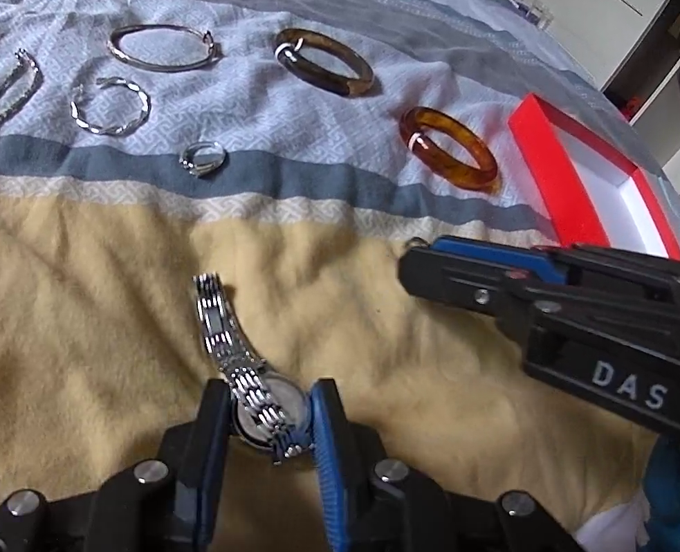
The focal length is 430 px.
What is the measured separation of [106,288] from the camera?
119 millimetres

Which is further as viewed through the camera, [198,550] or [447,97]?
[447,97]

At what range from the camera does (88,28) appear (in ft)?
0.636

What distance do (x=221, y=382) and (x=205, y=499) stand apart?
0.134ft

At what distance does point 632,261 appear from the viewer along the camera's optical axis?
0.487ft

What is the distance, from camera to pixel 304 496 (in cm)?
11.4

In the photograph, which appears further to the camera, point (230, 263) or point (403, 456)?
point (230, 263)

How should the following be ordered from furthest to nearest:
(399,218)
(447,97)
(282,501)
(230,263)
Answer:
1. (447,97)
2. (399,218)
3. (230,263)
4. (282,501)

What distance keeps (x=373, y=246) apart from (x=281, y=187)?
48mm

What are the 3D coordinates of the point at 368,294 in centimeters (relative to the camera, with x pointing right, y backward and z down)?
(1.1, -16.9, 0.7)

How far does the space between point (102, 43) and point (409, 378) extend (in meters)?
0.240

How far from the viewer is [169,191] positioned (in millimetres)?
157

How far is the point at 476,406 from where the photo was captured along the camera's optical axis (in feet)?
0.522

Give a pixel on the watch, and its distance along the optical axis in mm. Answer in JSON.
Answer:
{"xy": [259, 401], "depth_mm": 118}

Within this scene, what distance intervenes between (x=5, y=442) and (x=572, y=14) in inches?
85.41

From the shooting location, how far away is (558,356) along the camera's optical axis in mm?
89

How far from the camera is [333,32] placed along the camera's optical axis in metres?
0.307

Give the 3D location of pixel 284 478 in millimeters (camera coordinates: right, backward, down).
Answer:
(-15, -115, 60)

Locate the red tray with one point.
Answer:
[584, 175]
